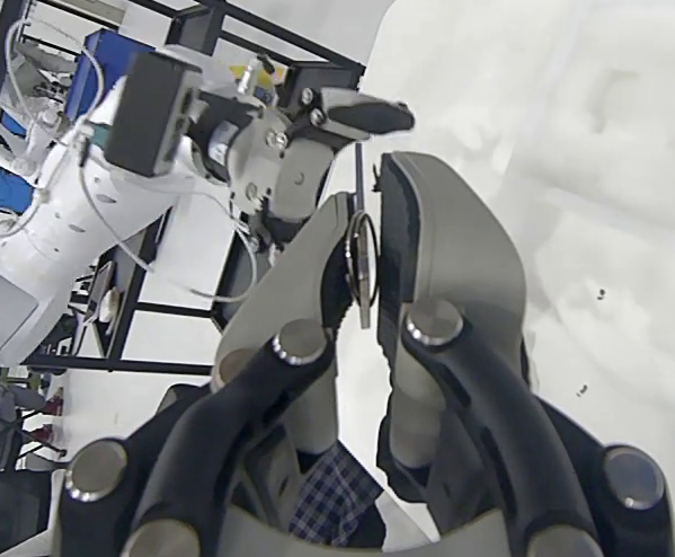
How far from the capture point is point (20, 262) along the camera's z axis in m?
0.512

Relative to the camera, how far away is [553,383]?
478 millimetres

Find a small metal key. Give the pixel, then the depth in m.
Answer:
[357, 273], 0.114 m

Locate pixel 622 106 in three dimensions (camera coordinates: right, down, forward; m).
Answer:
(0.242, -0.144, 0.420)

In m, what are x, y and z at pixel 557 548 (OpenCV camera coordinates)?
(0.024, 0.030, 0.062)

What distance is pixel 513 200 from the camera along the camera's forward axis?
534 mm

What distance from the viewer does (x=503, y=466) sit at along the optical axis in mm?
71

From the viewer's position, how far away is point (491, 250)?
0.095m

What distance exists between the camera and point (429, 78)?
0.649m

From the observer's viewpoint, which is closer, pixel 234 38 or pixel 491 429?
pixel 491 429

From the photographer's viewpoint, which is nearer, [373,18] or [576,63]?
[576,63]

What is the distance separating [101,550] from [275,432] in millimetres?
25

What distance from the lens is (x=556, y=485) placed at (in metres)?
0.068

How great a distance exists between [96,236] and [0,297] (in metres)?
0.119

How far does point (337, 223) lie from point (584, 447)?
0.064 meters

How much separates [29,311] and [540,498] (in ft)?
1.870

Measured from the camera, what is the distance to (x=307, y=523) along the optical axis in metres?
0.880

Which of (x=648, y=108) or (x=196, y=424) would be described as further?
(x=648, y=108)
